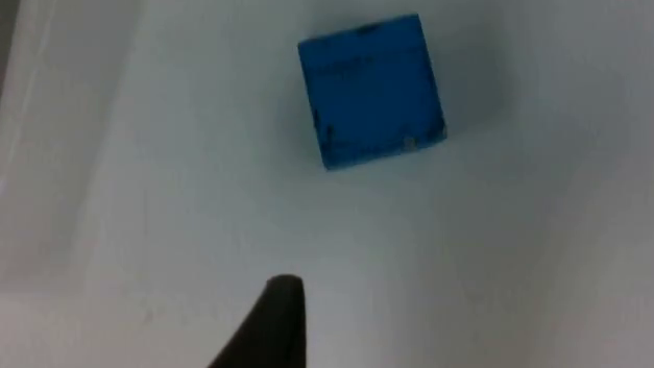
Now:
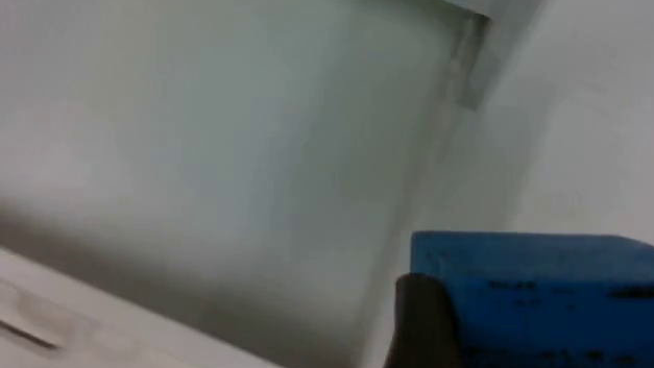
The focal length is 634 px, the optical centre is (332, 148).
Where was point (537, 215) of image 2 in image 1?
[161, 50]
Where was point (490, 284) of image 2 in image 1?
moved
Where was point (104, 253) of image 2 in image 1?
out of view
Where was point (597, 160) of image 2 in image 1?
out of view
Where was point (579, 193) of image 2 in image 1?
[204, 15]
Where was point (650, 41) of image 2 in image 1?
out of view
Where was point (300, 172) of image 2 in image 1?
out of view
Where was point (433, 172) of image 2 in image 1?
[41, 30]
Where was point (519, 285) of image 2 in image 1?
moved
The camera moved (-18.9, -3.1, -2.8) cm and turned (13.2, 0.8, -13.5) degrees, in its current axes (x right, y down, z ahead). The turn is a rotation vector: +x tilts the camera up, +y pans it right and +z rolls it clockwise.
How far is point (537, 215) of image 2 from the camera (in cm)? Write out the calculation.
Match in image 1: (161, 50)
Lens distortion: small
With the camera's turn undone = (161, 50) rotated by (-13.2, -0.8, 13.5) degrees = (165, 158)
Shift in x = 165 - 537 = -372 px
Pixels from centre = 165 - 332 = -167 px
Depth = (focal length × move right - pixels from centre × move ahead) / shift = (634 × (-18.9) - (-167) × (-2.8)) / (-372) = (-11982.6 - 467.6) / (-372) = -12450.2 / (-372) = 33.5 cm
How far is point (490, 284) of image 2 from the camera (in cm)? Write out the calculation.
Match in image 1: it moved, so can't triangulate
Estimated depth ≈ 10.8 cm
